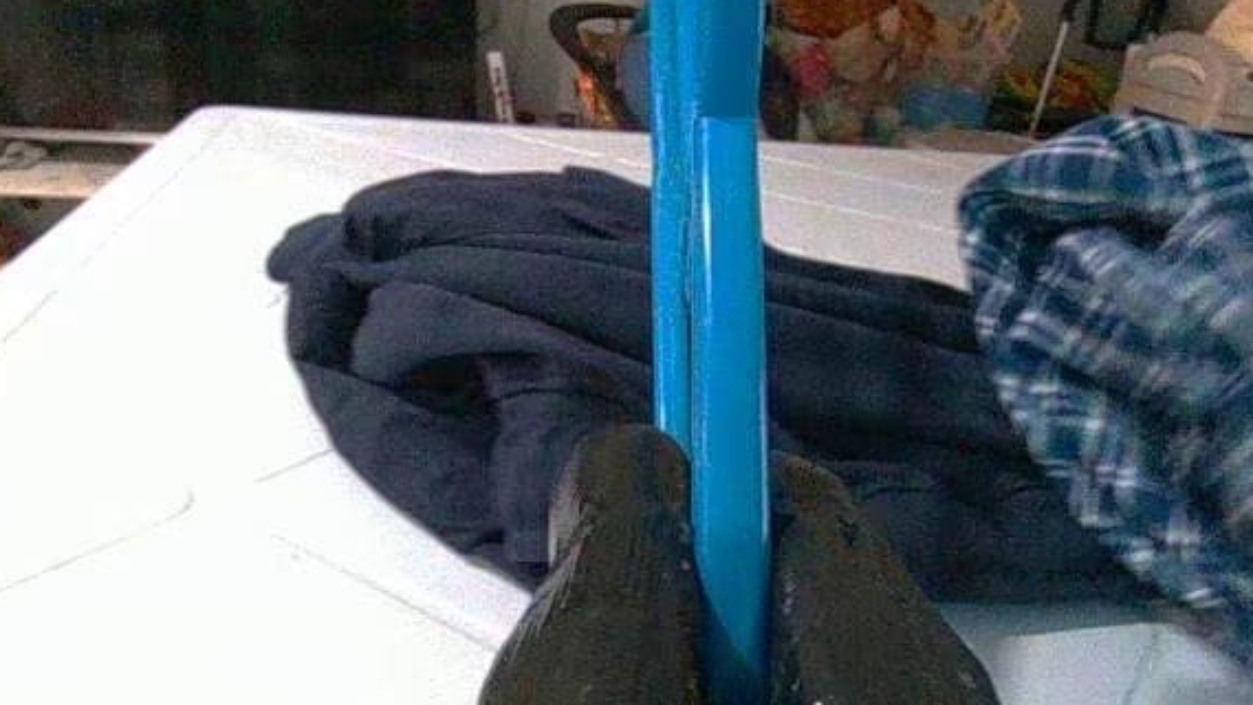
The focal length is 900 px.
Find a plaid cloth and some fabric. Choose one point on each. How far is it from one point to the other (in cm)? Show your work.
Plaid cloth: at (1157, 265), depth ≈ 23.5 cm
Fabric: at (472, 309), depth ≈ 24.8 cm
Gap in the image plane ≈ 18.4 cm
Depth gap = 24.8 - 23.5 = 1.3 cm
Straight-line distance = √(gap in the image plane² + depth gap²) = √(18.4² + 1.3²) = 18.4 cm
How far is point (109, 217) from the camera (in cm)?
46.5
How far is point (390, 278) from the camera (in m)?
0.284
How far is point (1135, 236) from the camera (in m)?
0.244
